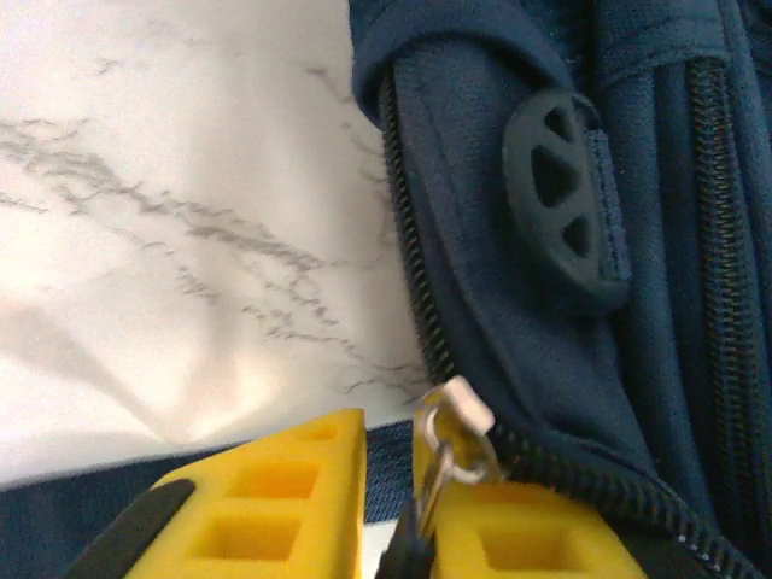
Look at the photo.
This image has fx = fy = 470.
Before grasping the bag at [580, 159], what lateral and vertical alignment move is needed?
right by 1.5 inches; up by 1.9 inches
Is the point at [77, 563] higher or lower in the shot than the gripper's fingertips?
lower
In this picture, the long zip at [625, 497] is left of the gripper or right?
right
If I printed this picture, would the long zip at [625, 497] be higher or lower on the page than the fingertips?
lower
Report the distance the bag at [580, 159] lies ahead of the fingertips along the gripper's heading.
approximately 1.0 inches
